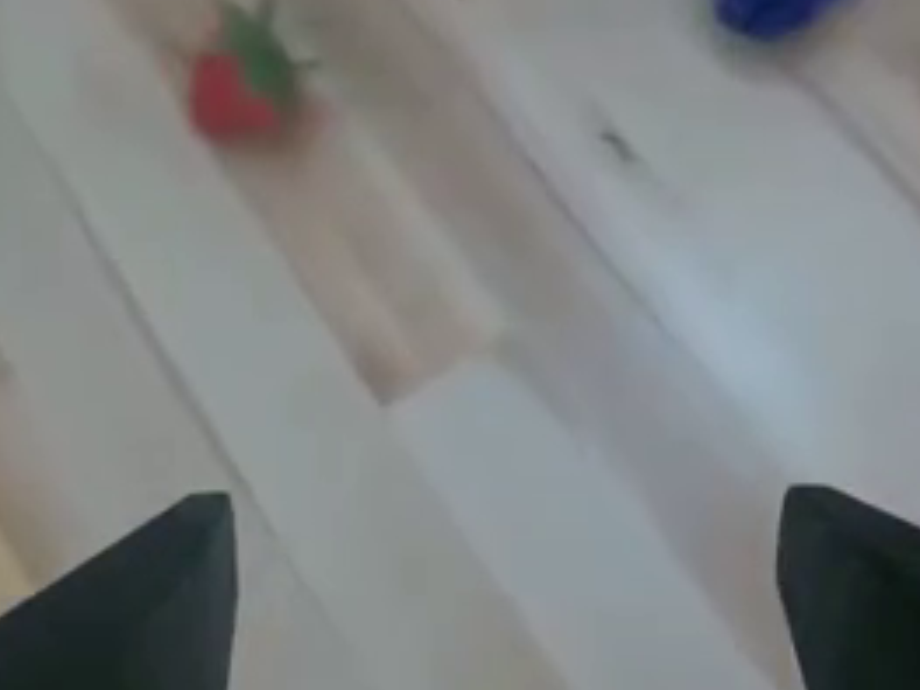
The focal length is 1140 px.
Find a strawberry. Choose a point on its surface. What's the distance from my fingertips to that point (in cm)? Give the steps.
Where the fingertips would meet: at (515, 530), depth ~ 10.9 cm
Strawberry: at (246, 71), depth ~ 33.5 cm
Forward = object depth - fingertip depth = 33.5 - 10.9 = 22.6 cm
Right of the fingertips ~ -5.7 cm
Down from the fingertips ~ -9.6 cm
Total distance = sqrt(forward**2 + right**2 + down**2) = sqrt(22.6**2 + (-5.7)**2 + (-9.6)**2) = 25.2 cm
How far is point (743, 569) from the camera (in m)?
0.300
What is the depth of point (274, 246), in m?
0.346
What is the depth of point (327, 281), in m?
0.341
